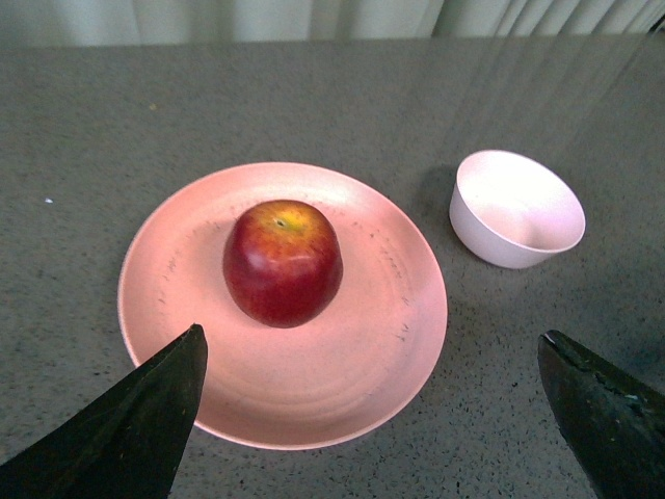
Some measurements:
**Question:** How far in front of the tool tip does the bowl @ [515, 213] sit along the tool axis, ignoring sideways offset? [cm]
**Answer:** 29.3 centimetres in the pointing direction.

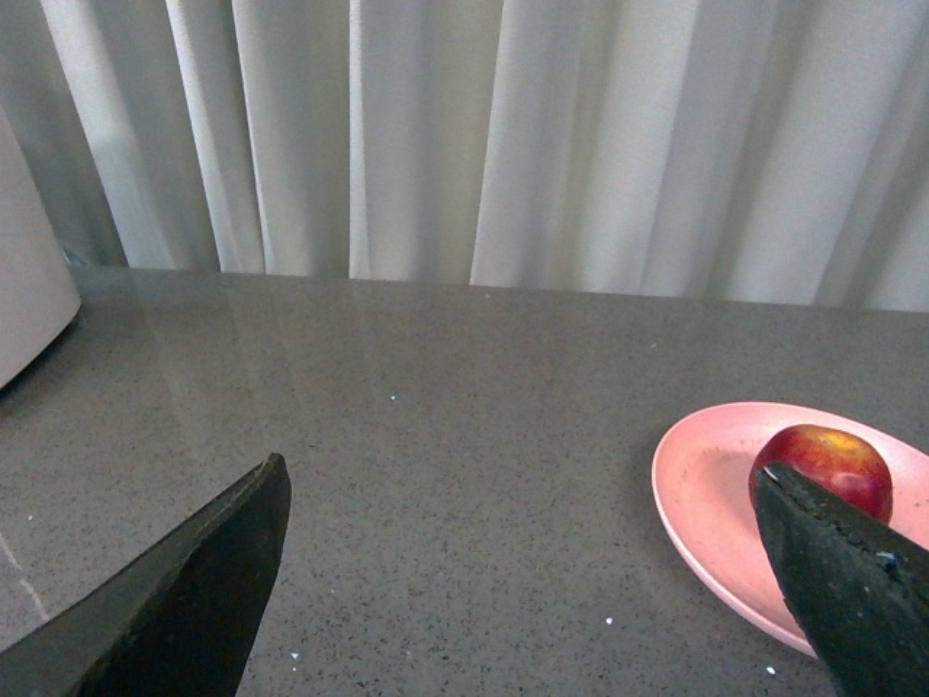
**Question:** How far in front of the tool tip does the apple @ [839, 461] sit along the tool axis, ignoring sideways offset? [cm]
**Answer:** 19.3 centimetres in the pointing direction.

